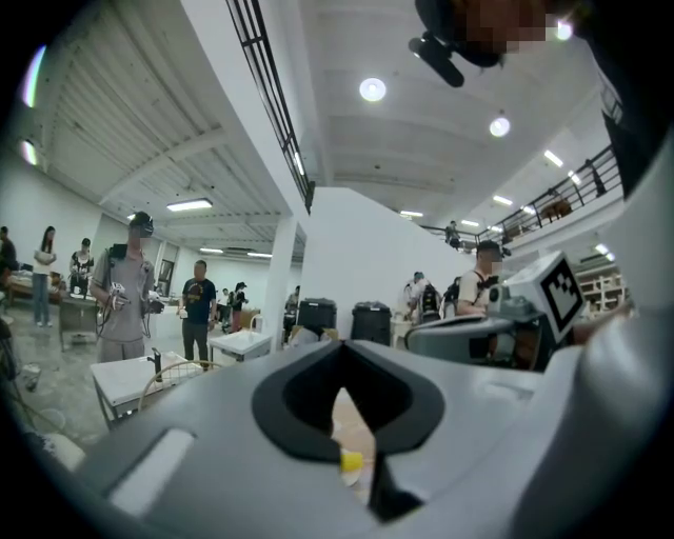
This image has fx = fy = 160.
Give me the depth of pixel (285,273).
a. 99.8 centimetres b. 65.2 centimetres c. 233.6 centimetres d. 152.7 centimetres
c
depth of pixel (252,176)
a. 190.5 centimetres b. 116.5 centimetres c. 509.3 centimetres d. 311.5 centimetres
a
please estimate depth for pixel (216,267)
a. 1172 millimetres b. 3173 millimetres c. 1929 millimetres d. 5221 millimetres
d
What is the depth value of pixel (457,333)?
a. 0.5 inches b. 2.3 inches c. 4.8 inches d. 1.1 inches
c
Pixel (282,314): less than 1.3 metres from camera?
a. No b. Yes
a
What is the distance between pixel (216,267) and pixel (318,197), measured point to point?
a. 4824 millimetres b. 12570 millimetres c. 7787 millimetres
a
